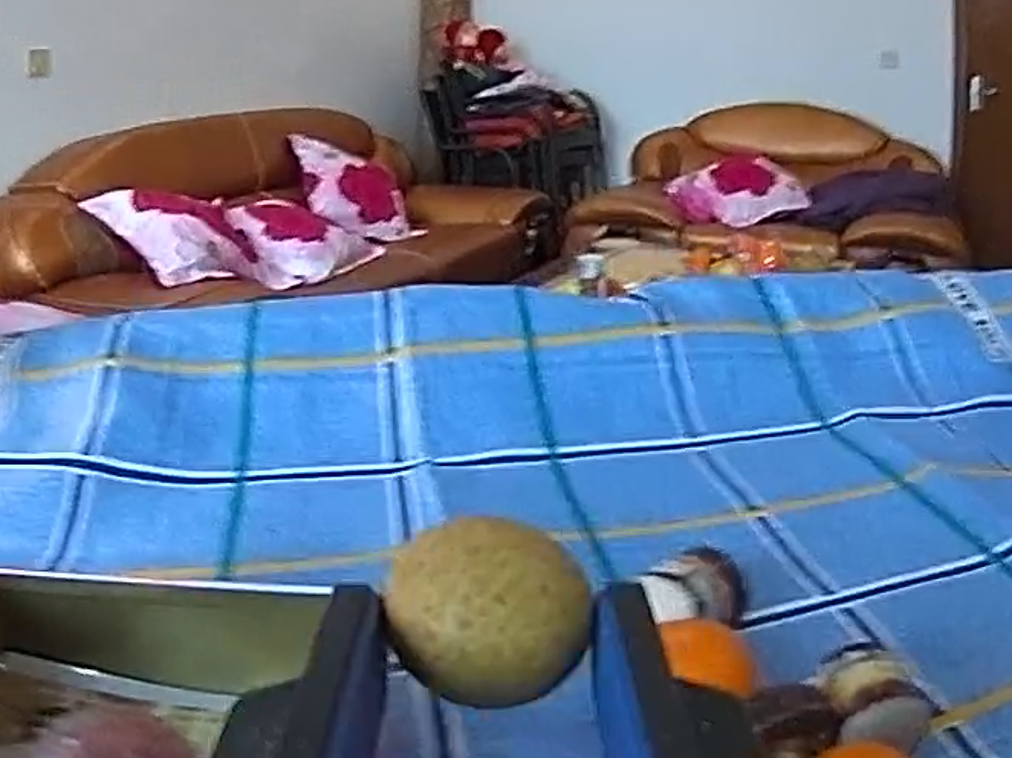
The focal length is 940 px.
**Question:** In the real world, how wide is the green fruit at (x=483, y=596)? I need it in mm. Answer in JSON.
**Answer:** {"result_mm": 26}

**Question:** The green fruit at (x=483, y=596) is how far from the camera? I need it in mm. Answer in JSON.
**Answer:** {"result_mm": 112}

